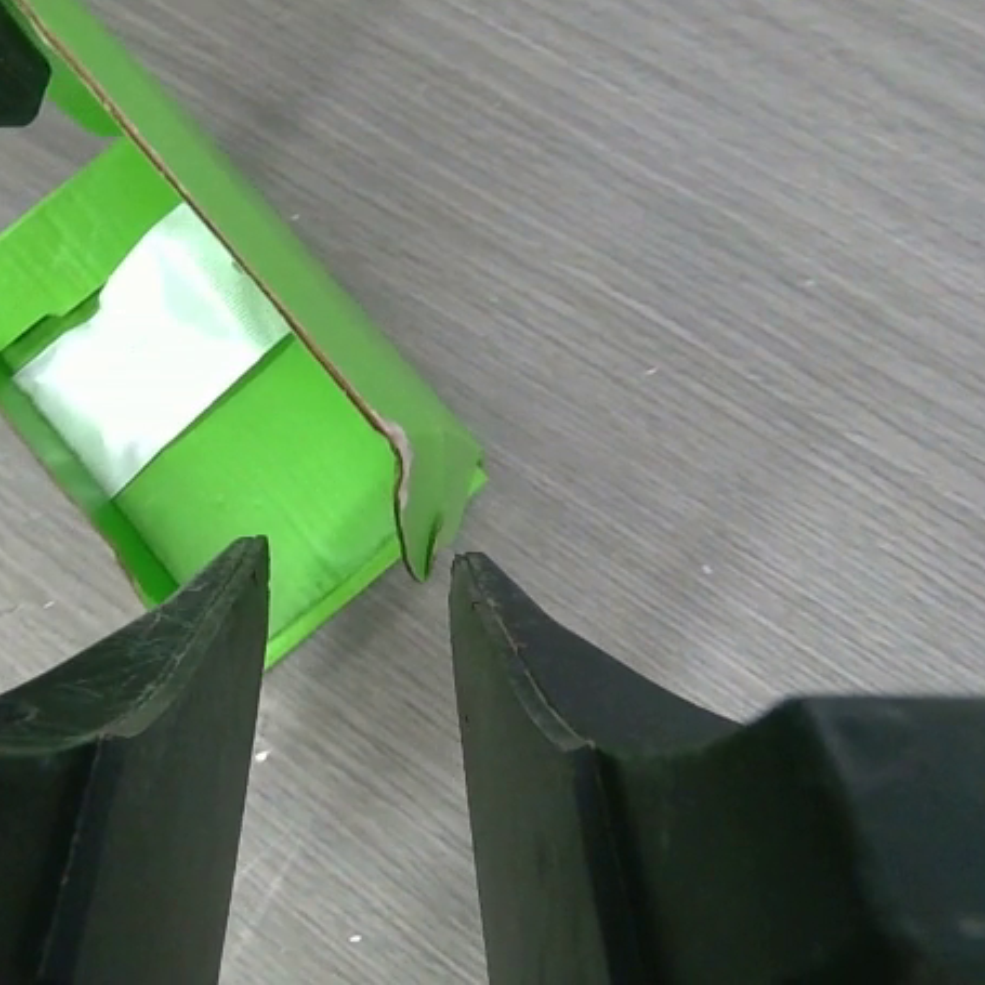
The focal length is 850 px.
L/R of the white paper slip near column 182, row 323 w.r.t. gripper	left
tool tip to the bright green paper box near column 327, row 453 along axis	6.5 centimetres
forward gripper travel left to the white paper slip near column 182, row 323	9.6 centimetres
